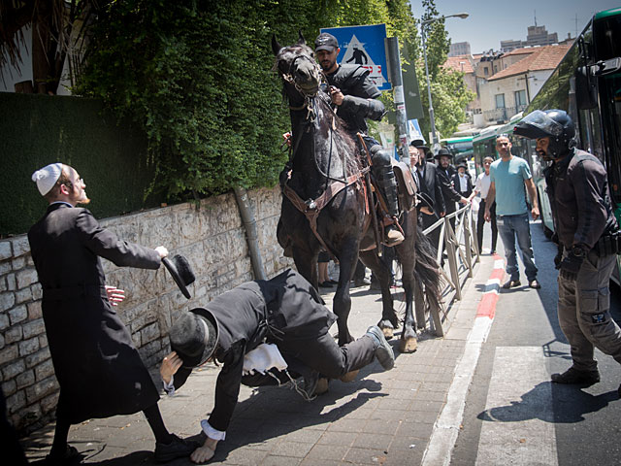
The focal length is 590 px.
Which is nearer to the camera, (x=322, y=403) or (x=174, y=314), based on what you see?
(x=322, y=403)

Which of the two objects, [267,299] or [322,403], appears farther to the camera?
[322,403]

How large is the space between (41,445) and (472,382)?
12.1ft

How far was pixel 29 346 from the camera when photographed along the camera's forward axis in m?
4.84

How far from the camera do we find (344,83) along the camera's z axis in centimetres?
579

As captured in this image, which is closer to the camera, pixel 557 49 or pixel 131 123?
pixel 131 123

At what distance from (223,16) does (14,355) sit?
472cm

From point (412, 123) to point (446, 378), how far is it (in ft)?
51.4

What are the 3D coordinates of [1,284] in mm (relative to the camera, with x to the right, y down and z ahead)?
(-2441, 410, 4629)

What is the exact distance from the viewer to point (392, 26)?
1368cm

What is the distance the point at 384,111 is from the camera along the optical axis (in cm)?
584

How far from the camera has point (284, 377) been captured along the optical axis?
423 centimetres

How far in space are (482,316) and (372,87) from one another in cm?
348

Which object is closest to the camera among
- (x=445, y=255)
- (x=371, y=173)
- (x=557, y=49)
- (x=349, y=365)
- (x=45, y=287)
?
(x=45, y=287)

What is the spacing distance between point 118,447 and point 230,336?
4.68ft

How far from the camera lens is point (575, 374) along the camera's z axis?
16.7 feet

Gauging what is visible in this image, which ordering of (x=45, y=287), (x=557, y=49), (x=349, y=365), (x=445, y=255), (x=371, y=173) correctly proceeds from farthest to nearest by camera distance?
(x=557, y=49), (x=445, y=255), (x=371, y=173), (x=349, y=365), (x=45, y=287)

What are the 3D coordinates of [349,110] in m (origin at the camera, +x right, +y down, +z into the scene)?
(0.37, -1.15, 5.48)

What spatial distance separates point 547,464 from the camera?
3.77m

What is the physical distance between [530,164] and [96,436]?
1711 cm

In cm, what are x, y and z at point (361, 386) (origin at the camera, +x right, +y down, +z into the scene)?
(46, 139, 529)

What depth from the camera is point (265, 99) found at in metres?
8.45

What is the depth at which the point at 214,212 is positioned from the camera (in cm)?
794
